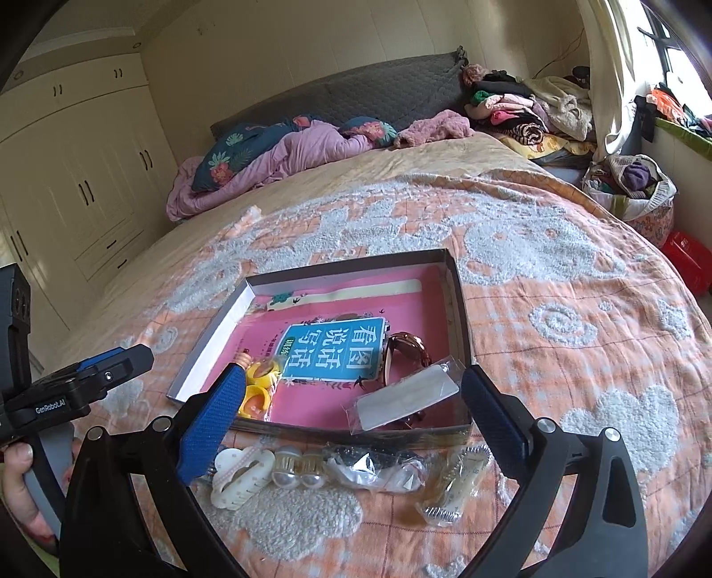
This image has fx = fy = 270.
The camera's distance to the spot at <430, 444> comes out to seventeen centimetres.
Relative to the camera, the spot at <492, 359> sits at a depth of twenty-two centimetres.
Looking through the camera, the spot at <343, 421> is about twenty-two centimetres away.
